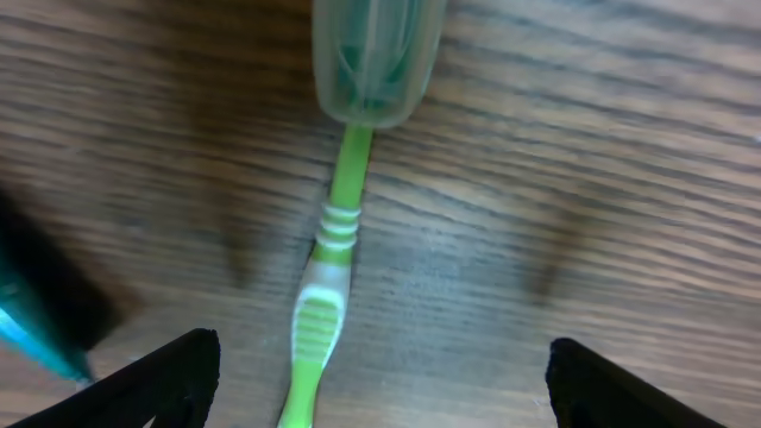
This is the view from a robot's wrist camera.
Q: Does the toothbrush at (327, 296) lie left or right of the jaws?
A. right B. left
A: B.
